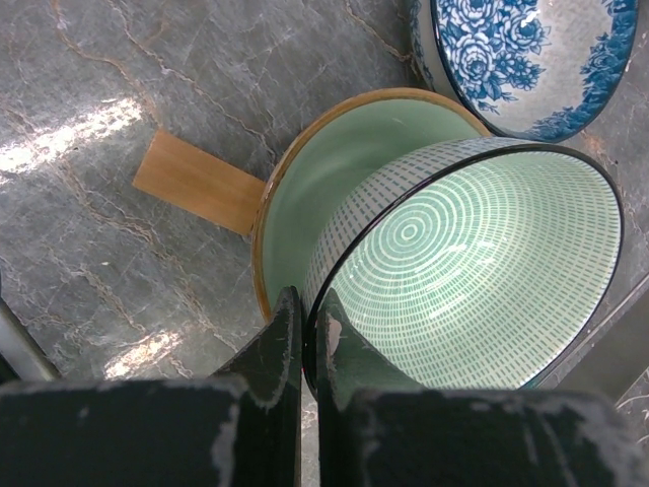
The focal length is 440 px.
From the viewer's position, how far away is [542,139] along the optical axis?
0.201 meters

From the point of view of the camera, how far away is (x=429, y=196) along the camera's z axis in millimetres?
151

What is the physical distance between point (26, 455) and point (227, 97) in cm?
18.5

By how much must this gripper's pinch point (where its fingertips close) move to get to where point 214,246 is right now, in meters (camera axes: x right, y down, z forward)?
(-0.047, -0.018, 0.055)

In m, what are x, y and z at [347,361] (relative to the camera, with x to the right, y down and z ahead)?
(0.004, 0.023, 0.086)

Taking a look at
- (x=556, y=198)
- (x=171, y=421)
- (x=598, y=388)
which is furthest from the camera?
(x=598, y=388)

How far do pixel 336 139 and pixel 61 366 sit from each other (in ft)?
0.499

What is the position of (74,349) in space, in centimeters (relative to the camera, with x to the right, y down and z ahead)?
(-10.9, 4.6, 18.8)

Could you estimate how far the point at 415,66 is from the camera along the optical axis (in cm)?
22.7

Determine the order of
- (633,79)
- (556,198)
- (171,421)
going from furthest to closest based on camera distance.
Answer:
(633,79) → (556,198) → (171,421)

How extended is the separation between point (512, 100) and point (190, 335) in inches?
8.00

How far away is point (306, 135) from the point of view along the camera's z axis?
0.495 ft

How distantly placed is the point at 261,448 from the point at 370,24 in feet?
0.711

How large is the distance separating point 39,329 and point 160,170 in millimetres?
87

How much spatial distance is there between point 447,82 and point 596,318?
0.803 feet

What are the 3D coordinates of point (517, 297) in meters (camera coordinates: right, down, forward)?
(0.075, 0.021, 0.170)

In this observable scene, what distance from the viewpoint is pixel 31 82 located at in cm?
16.5

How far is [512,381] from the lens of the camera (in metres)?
0.168

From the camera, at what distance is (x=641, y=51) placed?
0.970 ft

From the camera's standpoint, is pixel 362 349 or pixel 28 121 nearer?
pixel 362 349

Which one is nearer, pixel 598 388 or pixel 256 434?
pixel 256 434

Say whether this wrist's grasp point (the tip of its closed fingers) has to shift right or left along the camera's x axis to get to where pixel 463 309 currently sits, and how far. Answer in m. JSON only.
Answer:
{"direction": "right", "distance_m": 0.061}

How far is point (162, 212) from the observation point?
7.57 inches

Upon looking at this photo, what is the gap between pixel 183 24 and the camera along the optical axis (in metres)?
0.183

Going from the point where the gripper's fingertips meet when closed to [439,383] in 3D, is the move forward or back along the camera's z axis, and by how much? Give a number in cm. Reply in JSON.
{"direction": "forward", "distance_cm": 2.2}

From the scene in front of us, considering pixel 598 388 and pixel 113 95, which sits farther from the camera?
pixel 598 388

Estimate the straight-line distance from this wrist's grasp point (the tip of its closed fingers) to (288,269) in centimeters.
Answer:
1.6
